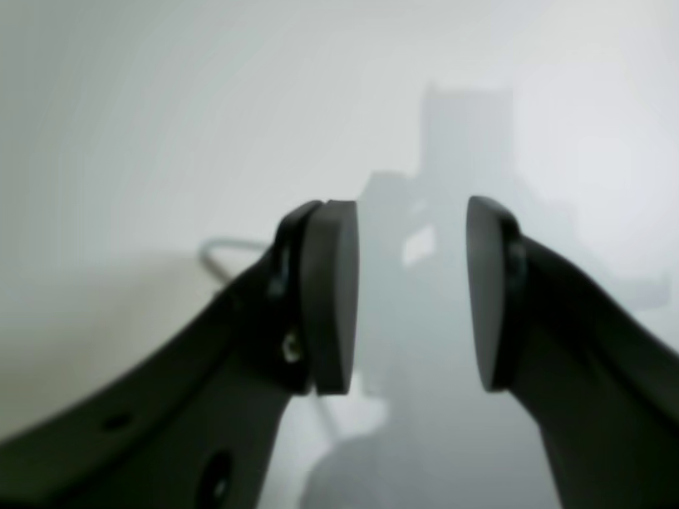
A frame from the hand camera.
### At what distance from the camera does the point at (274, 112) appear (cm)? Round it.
about 19 centimetres

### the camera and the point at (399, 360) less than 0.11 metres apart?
no

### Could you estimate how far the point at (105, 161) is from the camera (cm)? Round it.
about 19 centimetres

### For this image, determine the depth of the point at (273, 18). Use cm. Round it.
about 19 centimetres

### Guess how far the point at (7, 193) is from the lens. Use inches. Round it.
about 7 inches

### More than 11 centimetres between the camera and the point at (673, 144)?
yes

